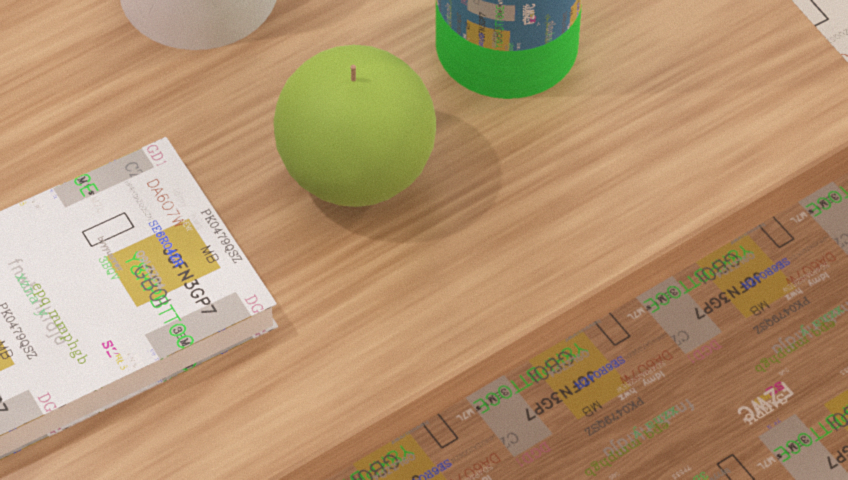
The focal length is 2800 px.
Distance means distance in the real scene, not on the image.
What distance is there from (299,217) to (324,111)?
0.073m

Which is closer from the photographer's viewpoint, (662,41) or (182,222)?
(182,222)

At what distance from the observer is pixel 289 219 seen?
1.416 m

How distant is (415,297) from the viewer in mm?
1389

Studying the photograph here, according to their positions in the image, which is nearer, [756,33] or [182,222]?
[182,222]

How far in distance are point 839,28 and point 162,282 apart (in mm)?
392

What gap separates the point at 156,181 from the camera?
4.602 ft

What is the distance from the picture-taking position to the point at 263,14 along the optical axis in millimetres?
1484

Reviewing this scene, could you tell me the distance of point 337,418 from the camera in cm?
134.9

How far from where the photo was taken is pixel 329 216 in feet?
4.648

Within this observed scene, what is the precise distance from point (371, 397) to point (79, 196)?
181mm

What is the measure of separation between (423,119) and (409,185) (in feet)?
0.122

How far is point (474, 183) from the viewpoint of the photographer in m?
1.429

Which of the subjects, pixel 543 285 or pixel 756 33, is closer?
pixel 543 285

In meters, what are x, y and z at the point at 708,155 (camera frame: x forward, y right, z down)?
(1.440, 0.146, -0.043)

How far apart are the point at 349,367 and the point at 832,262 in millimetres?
870

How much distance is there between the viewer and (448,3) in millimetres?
1423

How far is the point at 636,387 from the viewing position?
82.43 inches

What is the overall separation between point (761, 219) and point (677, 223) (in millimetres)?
56

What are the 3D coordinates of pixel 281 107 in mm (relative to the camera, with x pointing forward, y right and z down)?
(1386, -71, -66)

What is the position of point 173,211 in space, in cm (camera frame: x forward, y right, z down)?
(139.2, -12.5, -1.4)
